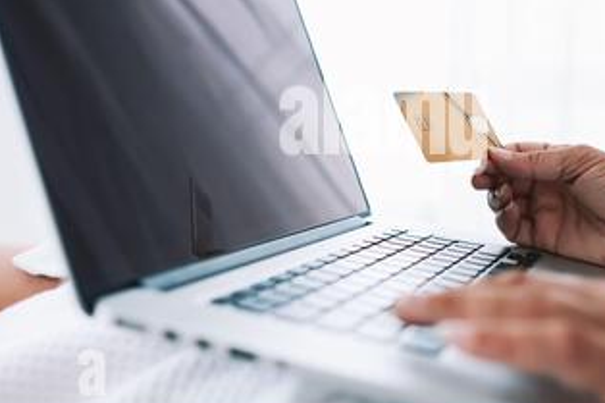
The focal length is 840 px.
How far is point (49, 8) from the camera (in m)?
0.481
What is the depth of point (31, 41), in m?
0.464
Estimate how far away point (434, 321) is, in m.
0.428
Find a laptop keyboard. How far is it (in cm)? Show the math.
Pixel: (376, 284)
Endpoints: (218, 303), (534, 257)
Apparent size = sqrt((534 - 218)**2 + (303 - 257)**2) = 319 px
Physical size ~ 19.4 cm
Distance from the camera = focal length * physical size / apparent size = 840 * 19.4 / 319 = 51.1 cm
